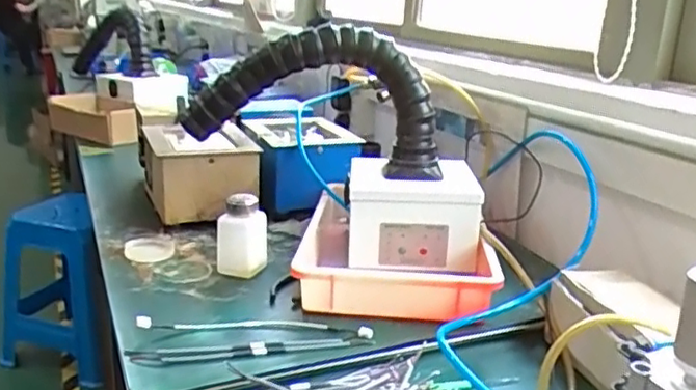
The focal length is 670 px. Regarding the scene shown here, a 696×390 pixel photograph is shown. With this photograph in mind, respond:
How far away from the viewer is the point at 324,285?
77.9 centimetres

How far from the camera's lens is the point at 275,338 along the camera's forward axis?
0.733 meters

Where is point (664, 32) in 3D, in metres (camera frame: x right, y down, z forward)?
(0.421, -0.216, 0.893)

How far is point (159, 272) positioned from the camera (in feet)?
2.947

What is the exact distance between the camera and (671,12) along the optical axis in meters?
0.884

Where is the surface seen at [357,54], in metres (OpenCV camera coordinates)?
(0.013, -0.179, 0.854)

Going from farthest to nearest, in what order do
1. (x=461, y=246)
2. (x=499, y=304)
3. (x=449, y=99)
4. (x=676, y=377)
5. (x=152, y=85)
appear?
1. (x=152, y=85)
2. (x=449, y=99)
3. (x=461, y=246)
4. (x=499, y=304)
5. (x=676, y=377)

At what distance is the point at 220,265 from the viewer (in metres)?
0.902

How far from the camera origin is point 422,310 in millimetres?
780

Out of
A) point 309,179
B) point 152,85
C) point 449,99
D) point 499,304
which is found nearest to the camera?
point 499,304

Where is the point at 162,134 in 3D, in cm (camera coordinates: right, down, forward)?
(-31.5, -10.3, 113.9)

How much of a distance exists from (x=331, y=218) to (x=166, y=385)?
46.8 cm

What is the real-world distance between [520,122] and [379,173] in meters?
0.255

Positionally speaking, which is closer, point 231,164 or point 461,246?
point 461,246

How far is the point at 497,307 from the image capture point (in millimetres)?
782

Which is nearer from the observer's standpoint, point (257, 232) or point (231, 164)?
point (257, 232)

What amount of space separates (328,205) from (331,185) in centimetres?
8.8

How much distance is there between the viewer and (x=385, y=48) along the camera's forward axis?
0.870 meters

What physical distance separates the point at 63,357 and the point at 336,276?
146.7 centimetres

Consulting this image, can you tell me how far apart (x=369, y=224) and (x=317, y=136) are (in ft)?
1.061

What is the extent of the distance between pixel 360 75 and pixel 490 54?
0.250 meters

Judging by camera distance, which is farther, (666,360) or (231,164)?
(231,164)

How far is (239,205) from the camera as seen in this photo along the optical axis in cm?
88.4
